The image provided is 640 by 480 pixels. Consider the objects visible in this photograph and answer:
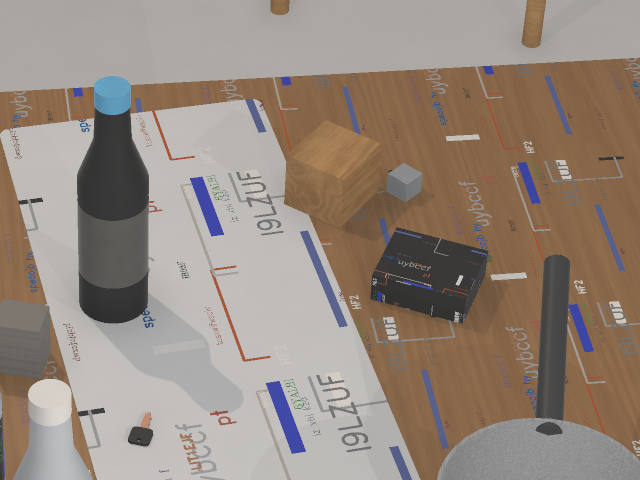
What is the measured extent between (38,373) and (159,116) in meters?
0.38

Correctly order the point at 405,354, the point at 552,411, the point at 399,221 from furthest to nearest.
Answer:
1. the point at 399,221
2. the point at 405,354
3. the point at 552,411

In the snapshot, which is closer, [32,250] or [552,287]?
[552,287]

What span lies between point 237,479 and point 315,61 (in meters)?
1.65

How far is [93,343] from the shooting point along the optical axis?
2.06 metres

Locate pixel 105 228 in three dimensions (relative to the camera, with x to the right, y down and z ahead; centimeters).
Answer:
(-17.9, -1.0, 200.9)

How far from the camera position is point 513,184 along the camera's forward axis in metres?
2.25

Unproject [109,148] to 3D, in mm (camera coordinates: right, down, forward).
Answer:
(-172, -75, 1972)

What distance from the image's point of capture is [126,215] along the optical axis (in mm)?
2003

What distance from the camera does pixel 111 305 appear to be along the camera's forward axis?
81.23 inches

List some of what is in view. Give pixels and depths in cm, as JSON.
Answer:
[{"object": "block", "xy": [24, 338], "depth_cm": 199.4}, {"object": "key", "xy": [141, 432], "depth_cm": 197.2}]

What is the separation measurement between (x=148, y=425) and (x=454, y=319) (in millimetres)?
296

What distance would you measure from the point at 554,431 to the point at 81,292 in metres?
0.45

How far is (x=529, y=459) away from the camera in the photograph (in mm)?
1900

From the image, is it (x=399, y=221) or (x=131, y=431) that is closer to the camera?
(x=131, y=431)

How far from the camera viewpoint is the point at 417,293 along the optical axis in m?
2.10

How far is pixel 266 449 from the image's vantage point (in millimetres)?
1969

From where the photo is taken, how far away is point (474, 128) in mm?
2318
